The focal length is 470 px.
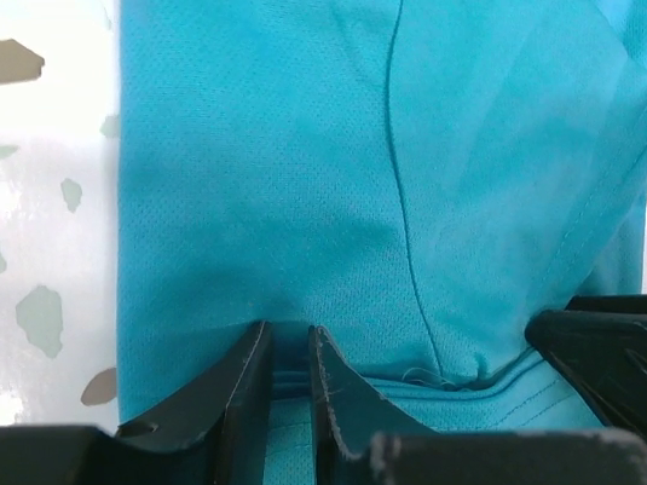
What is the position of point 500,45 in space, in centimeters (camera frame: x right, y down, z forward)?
(6.3, -7.0, 17.1)

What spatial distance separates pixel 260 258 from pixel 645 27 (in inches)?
7.61

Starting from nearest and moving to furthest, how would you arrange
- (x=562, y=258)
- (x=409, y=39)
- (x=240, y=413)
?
(x=240, y=413) < (x=409, y=39) < (x=562, y=258)

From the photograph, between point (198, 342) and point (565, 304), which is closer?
point (198, 342)

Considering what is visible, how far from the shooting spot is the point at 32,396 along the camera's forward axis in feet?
0.416

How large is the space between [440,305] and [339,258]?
4.3cm

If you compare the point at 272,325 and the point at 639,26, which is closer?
the point at 272,325

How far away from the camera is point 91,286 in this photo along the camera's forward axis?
13.1 centimetres

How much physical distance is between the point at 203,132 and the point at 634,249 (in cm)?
19.4

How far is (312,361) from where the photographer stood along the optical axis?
0.114m

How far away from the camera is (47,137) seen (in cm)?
12.4

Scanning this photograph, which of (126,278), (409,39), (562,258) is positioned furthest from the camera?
(562,258)

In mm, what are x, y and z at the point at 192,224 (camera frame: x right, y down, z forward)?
(-37, -5, 134)

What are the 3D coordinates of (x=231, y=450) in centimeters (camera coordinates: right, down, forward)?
(-1.4, 3.2, 7.1)

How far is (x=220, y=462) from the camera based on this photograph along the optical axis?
6.4 centimetres

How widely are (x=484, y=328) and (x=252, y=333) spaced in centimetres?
9.2

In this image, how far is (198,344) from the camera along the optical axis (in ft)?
0.451

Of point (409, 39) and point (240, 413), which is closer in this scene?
point (240, 413)

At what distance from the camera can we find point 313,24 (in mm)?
145

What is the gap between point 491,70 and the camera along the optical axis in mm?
170

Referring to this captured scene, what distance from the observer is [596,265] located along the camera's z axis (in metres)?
0.203

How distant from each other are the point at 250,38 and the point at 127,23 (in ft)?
0.110

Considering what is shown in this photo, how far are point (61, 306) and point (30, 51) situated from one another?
0.068 metres
